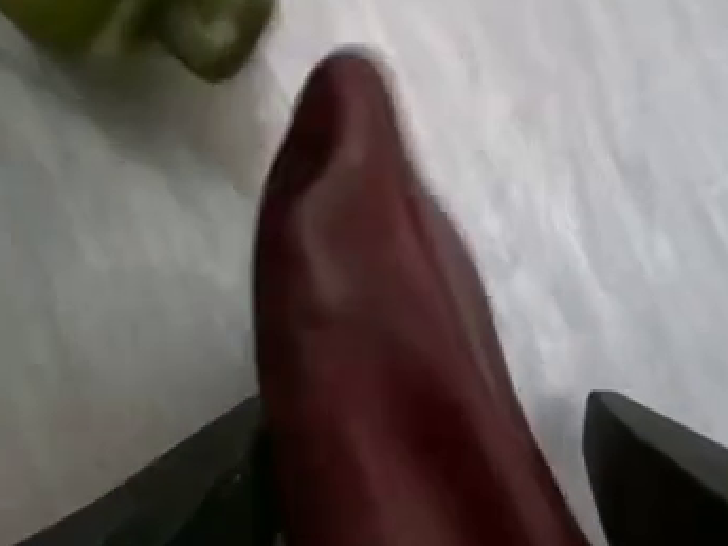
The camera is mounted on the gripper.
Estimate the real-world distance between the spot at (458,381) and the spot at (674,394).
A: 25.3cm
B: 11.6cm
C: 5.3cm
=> C
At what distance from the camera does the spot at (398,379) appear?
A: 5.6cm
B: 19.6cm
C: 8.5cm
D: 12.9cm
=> C
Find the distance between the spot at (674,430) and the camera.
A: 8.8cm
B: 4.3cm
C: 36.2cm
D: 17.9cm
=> A
